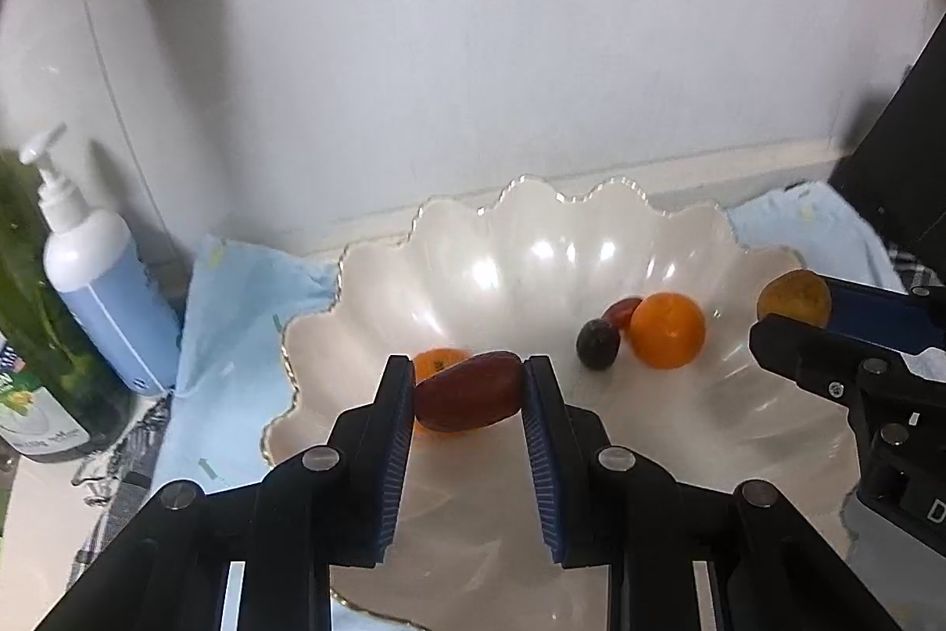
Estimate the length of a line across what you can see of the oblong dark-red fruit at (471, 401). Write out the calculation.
Real size ≈ 1.8 cm
Endpoints: (460, 361), (480, 429)
Size in the image = sqrt((480 - 460)^2 + (429 - 361)^2) = 71 px
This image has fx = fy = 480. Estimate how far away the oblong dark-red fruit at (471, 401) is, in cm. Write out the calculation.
Distance = focal length * real size / size in the image = 480 * 1.8 / 71 = 12.2 cm
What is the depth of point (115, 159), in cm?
23.5
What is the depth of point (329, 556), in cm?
6.2
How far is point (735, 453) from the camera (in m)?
0.204
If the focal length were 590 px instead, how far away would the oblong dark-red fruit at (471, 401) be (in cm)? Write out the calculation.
Distance = focal length * real size / size in the image = 590 * 1.8 / 71 = 15.0 cm
